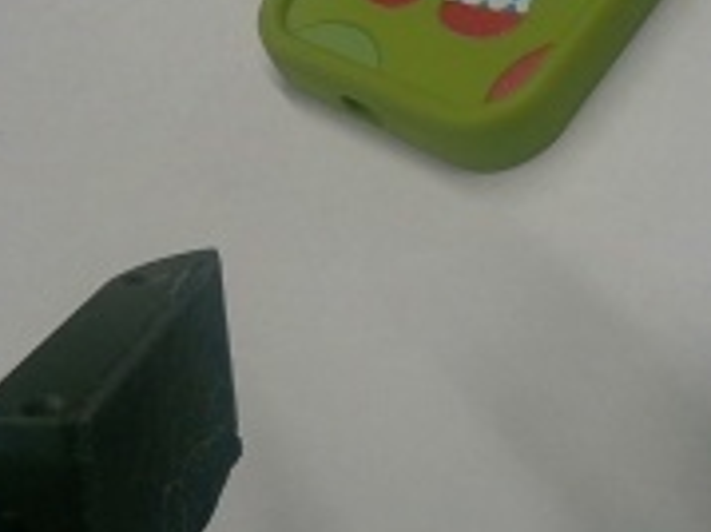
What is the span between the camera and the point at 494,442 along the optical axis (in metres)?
0.136

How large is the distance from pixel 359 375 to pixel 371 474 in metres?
0.019

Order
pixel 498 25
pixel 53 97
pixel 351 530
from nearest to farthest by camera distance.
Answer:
1. pixel 351 530
2. pixel 498 25
3. pixel 53 97

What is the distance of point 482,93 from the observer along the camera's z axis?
0.158 metres

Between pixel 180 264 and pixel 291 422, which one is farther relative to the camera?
pixel 291 422

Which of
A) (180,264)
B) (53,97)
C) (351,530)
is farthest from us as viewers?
(53,97)

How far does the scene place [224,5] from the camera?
0.222 m

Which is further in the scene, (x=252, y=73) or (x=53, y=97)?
(x=53, y=97)

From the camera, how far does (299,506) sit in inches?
5.73

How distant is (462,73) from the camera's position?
0.533 feet

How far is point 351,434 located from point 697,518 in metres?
0.059

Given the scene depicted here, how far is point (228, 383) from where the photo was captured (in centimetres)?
9.9

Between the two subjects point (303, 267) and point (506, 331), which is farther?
point (303, 267)

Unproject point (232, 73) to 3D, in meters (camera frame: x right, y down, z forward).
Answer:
(-0.027, -0.044, 0.208)

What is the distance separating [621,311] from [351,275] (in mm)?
52

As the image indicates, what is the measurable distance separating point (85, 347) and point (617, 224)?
0.312ft

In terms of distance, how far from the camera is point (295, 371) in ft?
0.523

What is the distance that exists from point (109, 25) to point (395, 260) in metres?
0.121

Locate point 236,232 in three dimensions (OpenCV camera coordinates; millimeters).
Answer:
(-24, -7, 183)

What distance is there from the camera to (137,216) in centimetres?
19.8

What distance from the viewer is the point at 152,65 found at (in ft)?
0.729

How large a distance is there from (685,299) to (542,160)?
4.0cm

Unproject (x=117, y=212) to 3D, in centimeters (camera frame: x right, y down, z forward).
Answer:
(-5.2, -1.2, 20.2)
